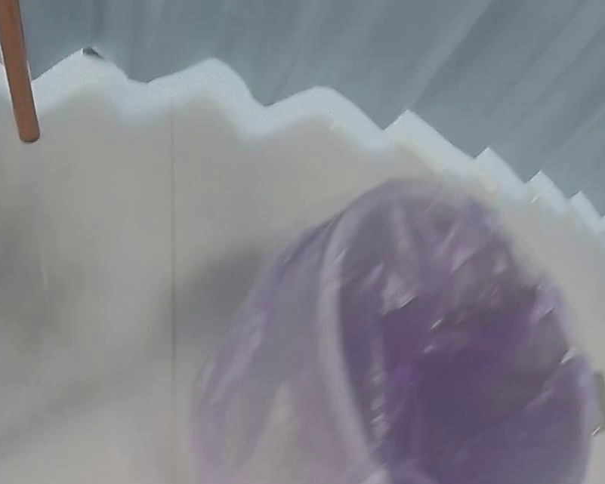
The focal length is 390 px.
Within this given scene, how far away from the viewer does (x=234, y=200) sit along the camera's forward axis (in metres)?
0.52

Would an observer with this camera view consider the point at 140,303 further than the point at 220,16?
No

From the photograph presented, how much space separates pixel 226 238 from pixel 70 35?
1.167 ft

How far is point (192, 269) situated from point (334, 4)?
0.43 meters

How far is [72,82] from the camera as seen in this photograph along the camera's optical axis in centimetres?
51.8

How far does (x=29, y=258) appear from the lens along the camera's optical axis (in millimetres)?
349

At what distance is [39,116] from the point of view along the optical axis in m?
0.46

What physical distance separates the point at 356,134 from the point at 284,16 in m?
0.25

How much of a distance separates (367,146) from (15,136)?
570mm

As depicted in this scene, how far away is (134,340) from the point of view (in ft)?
1.17

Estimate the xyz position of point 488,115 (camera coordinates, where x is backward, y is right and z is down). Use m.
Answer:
(-0.761, 0.362, -0.243)

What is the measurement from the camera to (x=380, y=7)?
1.873ft

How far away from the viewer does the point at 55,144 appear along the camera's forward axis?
0.44 metres

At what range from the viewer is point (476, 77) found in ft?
2.30

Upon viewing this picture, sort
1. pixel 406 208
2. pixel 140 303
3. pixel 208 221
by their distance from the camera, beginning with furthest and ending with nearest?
pixel 208 221, pixel 140 303, pixel 406 208

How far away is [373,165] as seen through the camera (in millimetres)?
704

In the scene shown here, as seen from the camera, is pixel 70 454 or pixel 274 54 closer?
pixel 70 454

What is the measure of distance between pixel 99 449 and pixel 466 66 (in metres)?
0.79

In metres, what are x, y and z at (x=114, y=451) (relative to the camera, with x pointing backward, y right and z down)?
(-0.293, -0.162, 0.190)

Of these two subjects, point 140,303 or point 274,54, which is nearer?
point 140,303

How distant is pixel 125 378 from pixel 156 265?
13.5 cm

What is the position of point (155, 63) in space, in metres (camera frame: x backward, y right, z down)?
(-0.510, -0.188, -0.257)

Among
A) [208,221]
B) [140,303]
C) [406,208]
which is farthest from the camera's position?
[208,221]
